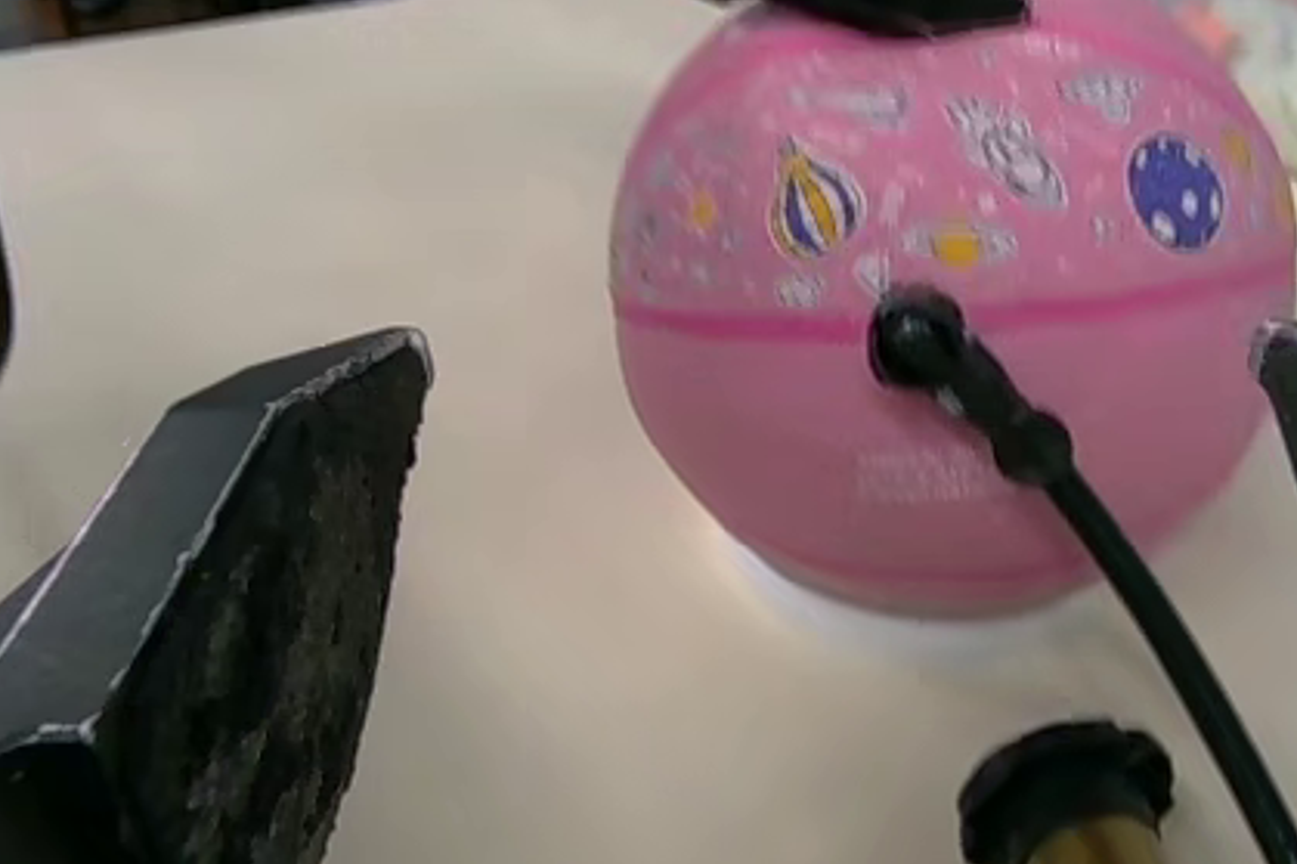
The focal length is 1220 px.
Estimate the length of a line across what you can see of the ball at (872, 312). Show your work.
Real size ≈ 16.1 cm
Opposite edges: (625, 379), (1289, 201)
Size in the image = sqrt((1289 - 625)^2 + (379 - 201)^2) = 687 px
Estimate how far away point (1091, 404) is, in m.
0.258
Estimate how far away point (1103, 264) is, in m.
0.254
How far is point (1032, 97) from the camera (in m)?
0.261
